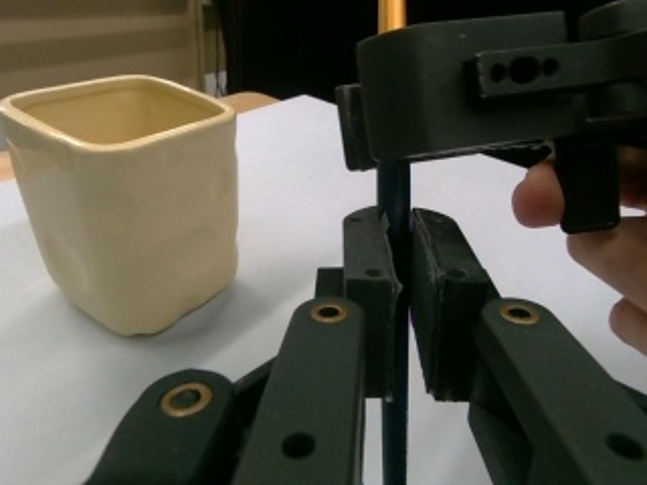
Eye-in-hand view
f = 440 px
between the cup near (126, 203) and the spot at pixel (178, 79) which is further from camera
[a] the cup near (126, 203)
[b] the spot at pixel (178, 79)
b
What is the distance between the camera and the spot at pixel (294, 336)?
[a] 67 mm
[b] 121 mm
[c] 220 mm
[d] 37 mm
a
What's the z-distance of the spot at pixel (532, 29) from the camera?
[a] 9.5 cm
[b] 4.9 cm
a
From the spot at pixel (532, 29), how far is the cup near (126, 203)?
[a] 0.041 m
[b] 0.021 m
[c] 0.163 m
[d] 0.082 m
c
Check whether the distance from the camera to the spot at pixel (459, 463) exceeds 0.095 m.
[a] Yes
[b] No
a
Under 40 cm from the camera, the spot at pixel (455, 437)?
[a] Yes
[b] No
a
